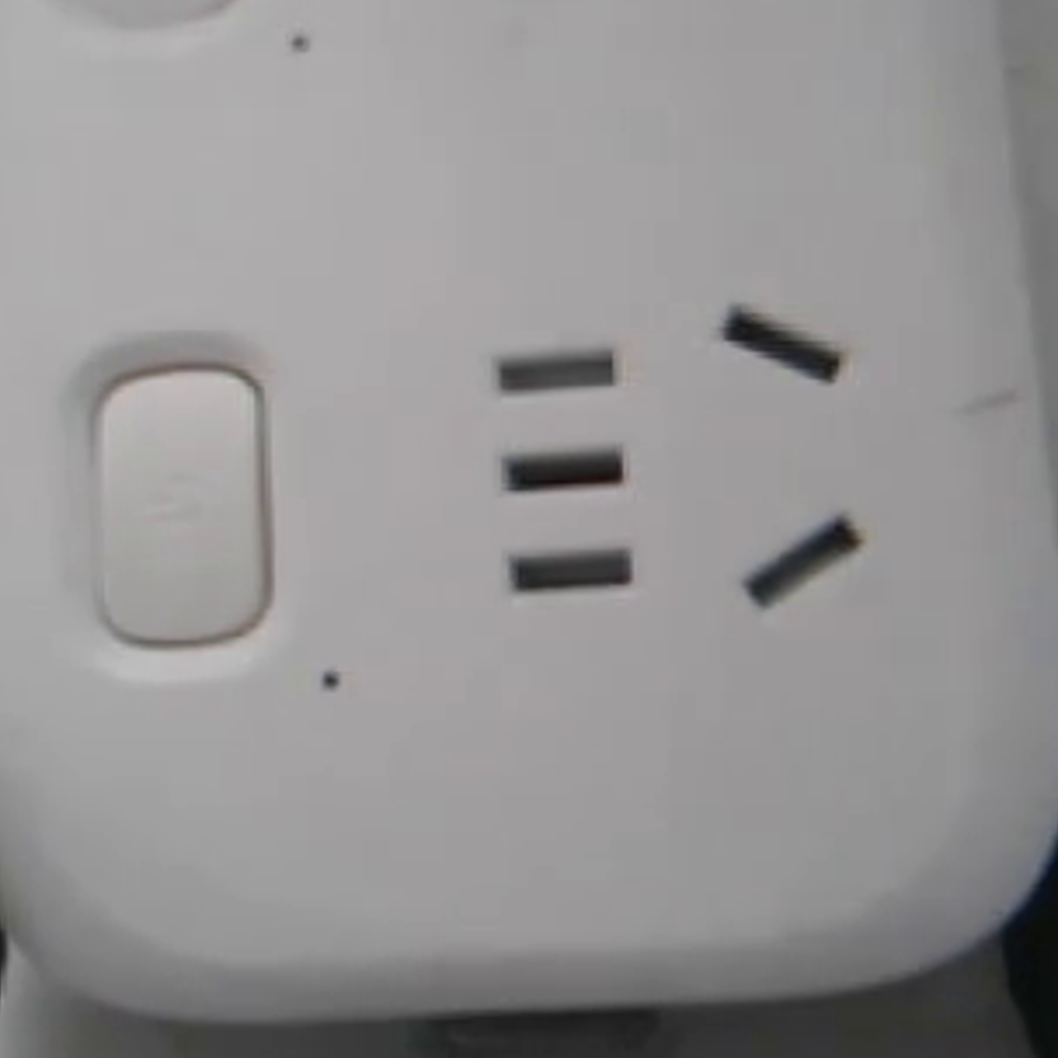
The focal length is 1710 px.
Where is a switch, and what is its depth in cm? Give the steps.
Location: (179, 499)
Endpoints: (182, 367), (182, 645)
Size in pixels = 645 - 367 = 278 px
Physical size ≈ 1.7 cm
Distance = focal length × physical size / size in pixels = 1710 × 1.7 / 278 = 10.5 cm
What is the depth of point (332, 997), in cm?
10.1
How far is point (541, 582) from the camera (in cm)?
10.2
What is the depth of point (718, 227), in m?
0.104
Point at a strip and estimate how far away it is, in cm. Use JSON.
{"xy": [506, 116], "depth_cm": 10.6}
